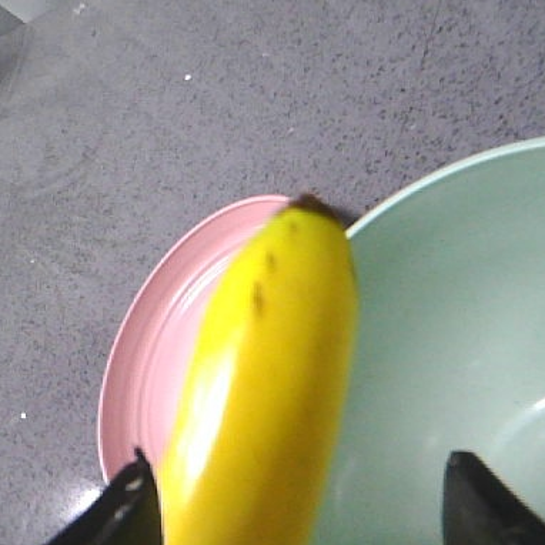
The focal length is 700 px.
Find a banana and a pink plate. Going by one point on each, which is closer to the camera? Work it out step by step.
Banana: at (243, 472), depth ≈ 13.7 cm
Pink plate: at (157, 337), depth ≈ 45.7 cm
Depths: 13.7 < 45.7
Closer to the camera: banana
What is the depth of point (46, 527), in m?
0.471
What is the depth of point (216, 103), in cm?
55.0
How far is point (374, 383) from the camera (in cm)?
26.2
